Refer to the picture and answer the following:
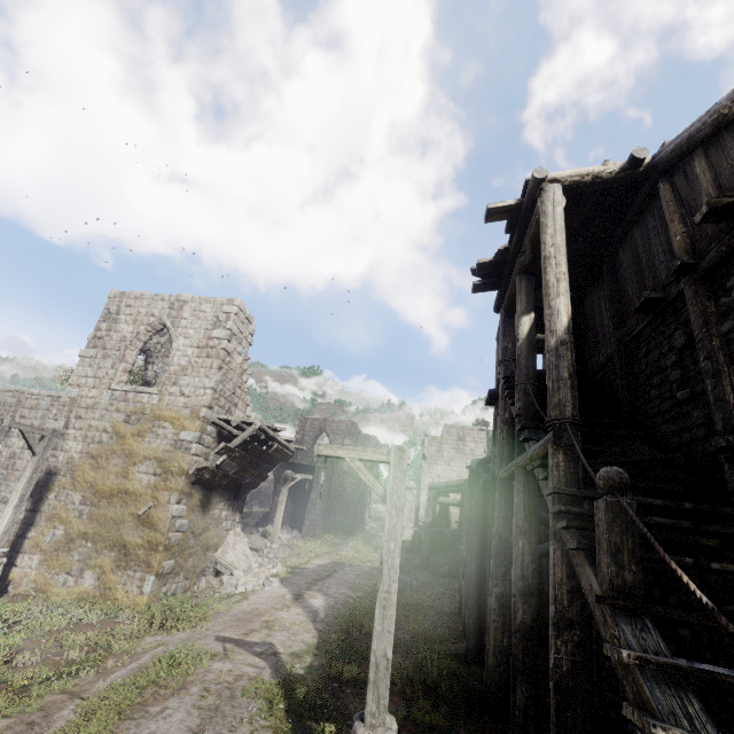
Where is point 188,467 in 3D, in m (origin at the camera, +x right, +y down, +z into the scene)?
(-6.26, 3.52, 12.89)

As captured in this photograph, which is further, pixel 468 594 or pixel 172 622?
pixel 468 594

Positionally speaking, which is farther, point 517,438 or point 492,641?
point 492,641

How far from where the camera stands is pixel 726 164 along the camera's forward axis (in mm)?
5535

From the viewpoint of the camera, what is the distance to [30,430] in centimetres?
1140

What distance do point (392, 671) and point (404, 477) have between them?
6.46 m

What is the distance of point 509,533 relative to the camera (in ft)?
29.6

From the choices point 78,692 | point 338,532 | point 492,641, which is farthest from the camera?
point 338,532

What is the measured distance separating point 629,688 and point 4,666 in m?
11.3

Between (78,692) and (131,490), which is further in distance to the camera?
(131,490)

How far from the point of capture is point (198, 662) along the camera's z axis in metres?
8.18

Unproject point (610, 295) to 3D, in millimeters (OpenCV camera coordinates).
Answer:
(5816, -1711, 8758)

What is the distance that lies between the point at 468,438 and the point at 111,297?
3060cm

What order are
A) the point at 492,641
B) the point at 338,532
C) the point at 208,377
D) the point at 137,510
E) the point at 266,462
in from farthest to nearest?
1. the point at 338,532
2. the point at 266,462
3. the point at 208,377
4. the point at 137,510
5. the point at 492,641

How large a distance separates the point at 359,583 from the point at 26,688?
12.5 meters

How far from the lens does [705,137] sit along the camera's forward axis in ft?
19.4

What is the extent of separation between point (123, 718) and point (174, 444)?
8.31 metres

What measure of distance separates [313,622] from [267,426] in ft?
22.0

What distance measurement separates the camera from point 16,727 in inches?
215

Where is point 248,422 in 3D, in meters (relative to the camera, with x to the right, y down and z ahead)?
(-4.58, 2.15, 14.17)

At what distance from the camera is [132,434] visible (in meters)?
13.5

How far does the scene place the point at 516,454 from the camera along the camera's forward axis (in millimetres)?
7617

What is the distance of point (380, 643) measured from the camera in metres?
4.97
